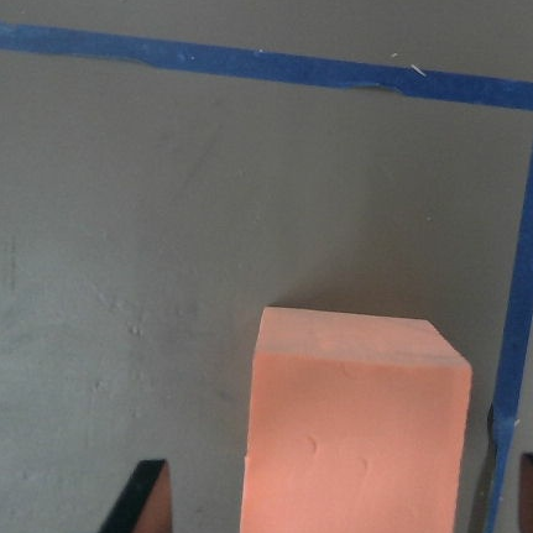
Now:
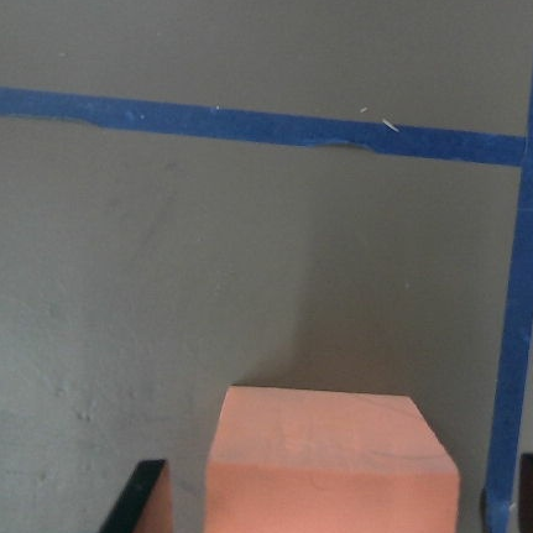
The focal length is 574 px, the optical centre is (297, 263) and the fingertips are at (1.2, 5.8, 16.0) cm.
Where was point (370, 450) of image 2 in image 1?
[394, 351]
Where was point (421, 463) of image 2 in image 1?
[438, 360]
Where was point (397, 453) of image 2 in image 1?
[418, 352]
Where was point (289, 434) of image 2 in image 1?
[323, 338]
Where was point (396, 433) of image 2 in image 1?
[416, 341]
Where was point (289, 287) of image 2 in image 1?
[322, 218]
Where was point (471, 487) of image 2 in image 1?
[480, 403]
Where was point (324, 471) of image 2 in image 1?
[354, 362]
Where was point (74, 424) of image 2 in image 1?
[126, 338]
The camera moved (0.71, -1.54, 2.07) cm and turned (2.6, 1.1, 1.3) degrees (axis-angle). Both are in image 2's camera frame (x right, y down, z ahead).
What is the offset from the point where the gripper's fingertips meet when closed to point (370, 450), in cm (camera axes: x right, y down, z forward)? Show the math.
In image 1: (394, 351)
Lens distortion: small
Corrected for the turn = (394, 351) rotated by (-2.6, -1.1, -1.3) degrees = (386, 375)
Shift in y = 375 − 450 = -75 px
Pixels from centre = 375 − 263 = 112 px
Depth = (focal length × move down − pixels from centre × move ahead) ÷ shift = (574 × (-1.54) − 112 × 2.07) ÷ (-75) = (-883.96 − 231.84) ÷ (-75) = -1115.8 ÷ (-75) = 14.9 cm
Right of the camera = (x − centre x) × depth ÷ focal length = (370 − 297) × 14.9 ÷ 574 = 1.9 cm
Down from the camera = (y − centre y) × depth ÷ focal length = (450 − 263) × 14.9 ÷ 574 = 4.9 cm
Offset = (right, down, depth) − fingertips = (1.9, 4.9, 14.9) − (1.2, 5.8, 16.0) = (0.7, -0.9, -1.1) cm
Would the fingertips close on that exact spot? yes
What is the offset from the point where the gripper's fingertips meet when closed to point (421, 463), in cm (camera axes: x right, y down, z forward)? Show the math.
In image 1: (438, 360)
Lens distortion: small
Corrected for the turn = (438, 360) rotated by (-2.6, -1.1, -1.3) degrees = (430, 383)
Shift in y = 383 − 463 = -80 px
Pixels from centre = 383 − 263 = 120 px
Depth = (focal length × move down − pixels from centre × move ahead) ÷ shift = (574 × (-1.54) − 120 × 2.07) ÷ (-80) = (-883.96 − 248.4) ÷ (-80) = -1132.36 ÷ (-80) = 14.2 cm
Right of the camera = (x − centre x) × depth ÷ focal length = (421 − 297) × 14.2 ÷ 574 = 3.1 cm
Down from the camera = (y − centre y) × depth ÷ focal length = (463 − 263) × 14.2 ÷ 574 = 4.9 cm
Offset = (right, down, depth) − fingertips = (3.1, 4.9, 14.2) − (1.2, 5.8, 16.0) = (1.9, -0.9, -1.8) cm
Would the fingertips close on that exact spot? maybe
